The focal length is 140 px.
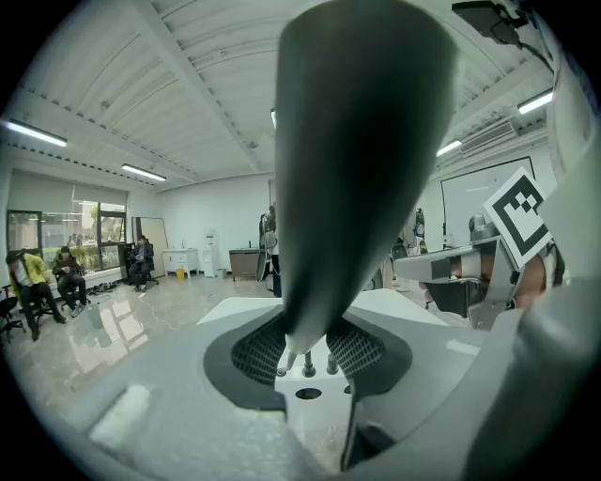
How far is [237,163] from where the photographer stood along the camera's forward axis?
3.085 meters

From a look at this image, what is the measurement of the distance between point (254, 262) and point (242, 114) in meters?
2.763

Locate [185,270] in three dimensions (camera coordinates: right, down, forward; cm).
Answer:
(-308.9, 87.5, 304.5)

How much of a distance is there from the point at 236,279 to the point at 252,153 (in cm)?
289.2

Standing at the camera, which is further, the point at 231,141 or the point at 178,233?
the point at 178,233

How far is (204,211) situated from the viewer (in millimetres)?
3366

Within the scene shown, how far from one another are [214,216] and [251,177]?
1434 millimetres

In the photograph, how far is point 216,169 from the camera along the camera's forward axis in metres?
3.167

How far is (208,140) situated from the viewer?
6.484 feet

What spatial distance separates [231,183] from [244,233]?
1.398 meters

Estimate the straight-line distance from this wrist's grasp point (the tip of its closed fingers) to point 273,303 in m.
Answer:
1.082

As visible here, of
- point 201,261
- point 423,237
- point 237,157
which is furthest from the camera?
point 201,261

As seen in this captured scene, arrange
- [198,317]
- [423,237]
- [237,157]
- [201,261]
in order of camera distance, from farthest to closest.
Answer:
1. [201,261]
2. [237,157]
3. [423,237]
4. [198,317]

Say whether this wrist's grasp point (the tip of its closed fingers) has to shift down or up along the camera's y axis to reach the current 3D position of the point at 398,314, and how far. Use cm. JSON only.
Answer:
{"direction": "down", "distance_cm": 44.9}

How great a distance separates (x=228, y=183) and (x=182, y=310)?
311.9cm

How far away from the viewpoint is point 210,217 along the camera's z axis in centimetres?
338.8

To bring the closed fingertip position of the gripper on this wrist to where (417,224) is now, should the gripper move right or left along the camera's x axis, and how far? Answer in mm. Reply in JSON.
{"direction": "right", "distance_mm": 1738}

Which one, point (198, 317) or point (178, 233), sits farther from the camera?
point (178, 233)

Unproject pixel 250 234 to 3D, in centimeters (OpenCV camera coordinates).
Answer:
(-135.2, -6.3, 349.0)

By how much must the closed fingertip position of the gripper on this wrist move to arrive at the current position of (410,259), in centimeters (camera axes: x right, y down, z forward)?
(12.1, -2.6, 3.5)

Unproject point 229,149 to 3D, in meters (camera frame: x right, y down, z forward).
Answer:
(-1.495, -1.770, 2.428)

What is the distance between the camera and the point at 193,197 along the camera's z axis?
3326 millimetres

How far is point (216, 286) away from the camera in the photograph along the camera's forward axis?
8.837 feet

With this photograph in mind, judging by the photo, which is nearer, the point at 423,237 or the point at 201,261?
the point at 423,237

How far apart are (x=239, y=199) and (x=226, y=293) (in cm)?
232.1

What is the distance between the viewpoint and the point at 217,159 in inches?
106.08

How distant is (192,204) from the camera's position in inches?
131.04
